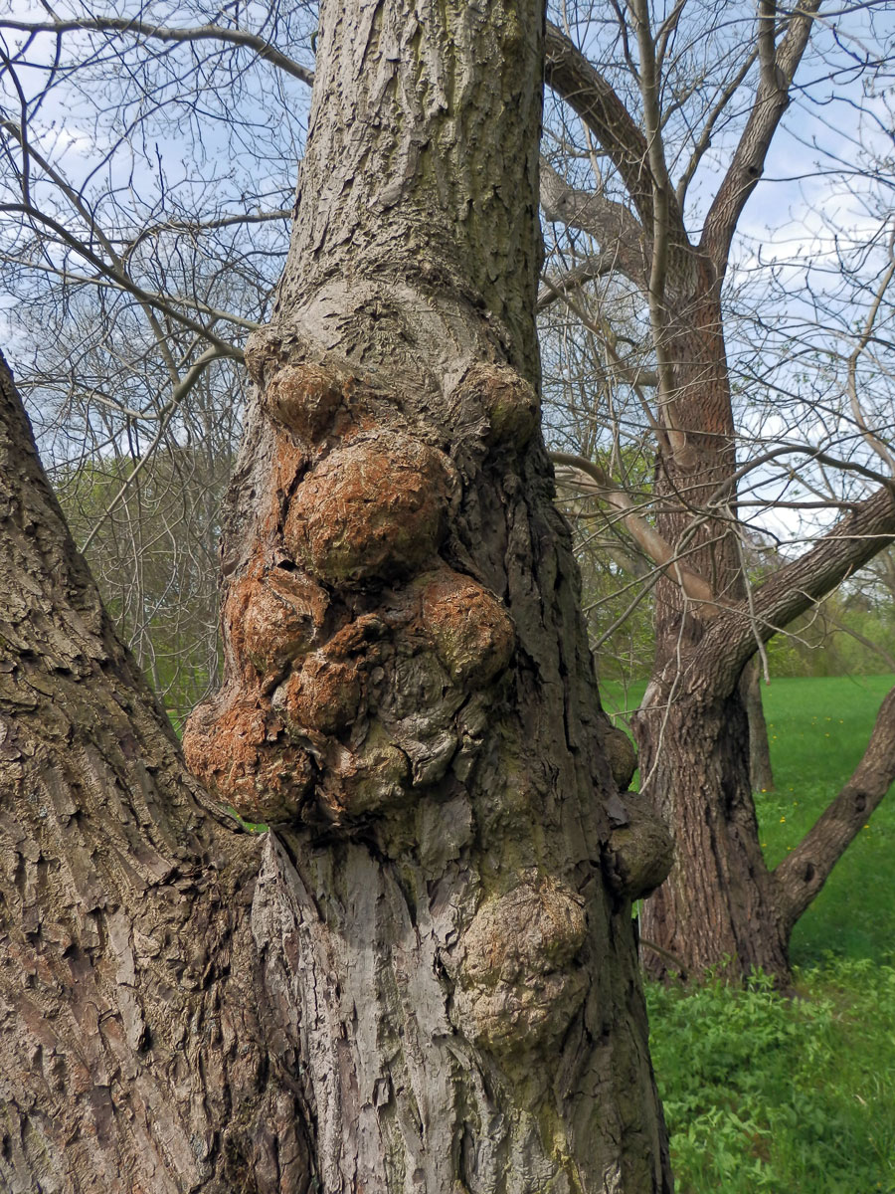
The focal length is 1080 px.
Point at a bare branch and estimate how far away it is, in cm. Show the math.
Location: (639, 527)
Endpoints: (563, 452), (718, 611)
Span in the image = sqrt((718 - 563)**2 + (611 - 452)**2) = 222 px
Real span ~ 67.7 cm
Depth = focal length * real span / span in the image = 1080 * 67.7 / 222 = 329.4 cm
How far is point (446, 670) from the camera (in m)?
1.30
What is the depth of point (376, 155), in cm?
150.8
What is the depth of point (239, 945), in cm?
141.1
